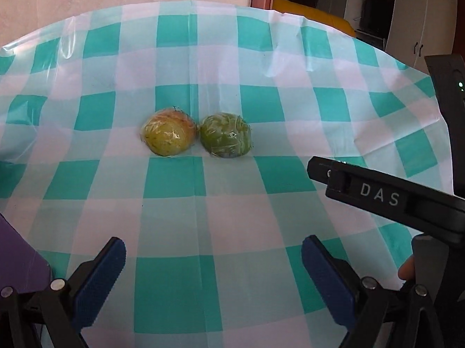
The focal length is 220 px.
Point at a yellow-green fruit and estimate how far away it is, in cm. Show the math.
Pixel: (169, 132)
Opposite edges: (150, 150), (188, 115)
Apparent size = √((188 − 150)² + (150 − 115)²) = 52 px
Physical size ≈ 5.6 cm
Depth = focal length × physical size ÷ apparent size = 220 × 5.6 ÷ 52 = 23.7 cm
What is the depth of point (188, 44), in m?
0.25
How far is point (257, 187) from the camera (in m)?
0.20
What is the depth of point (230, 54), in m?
0.26
